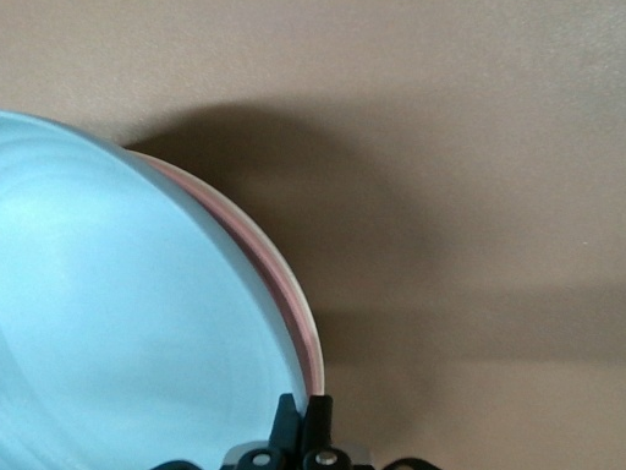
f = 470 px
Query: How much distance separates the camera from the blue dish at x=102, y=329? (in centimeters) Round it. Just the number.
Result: 20
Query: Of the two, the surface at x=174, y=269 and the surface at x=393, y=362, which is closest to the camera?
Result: surface at x=174, y=269
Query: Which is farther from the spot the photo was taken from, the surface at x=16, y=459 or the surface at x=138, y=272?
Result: surface at x=16, y=459
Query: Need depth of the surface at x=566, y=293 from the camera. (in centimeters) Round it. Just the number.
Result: 19
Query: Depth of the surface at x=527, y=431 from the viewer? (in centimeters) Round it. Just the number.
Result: 22
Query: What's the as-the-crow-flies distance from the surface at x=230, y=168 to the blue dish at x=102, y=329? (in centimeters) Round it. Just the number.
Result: 9
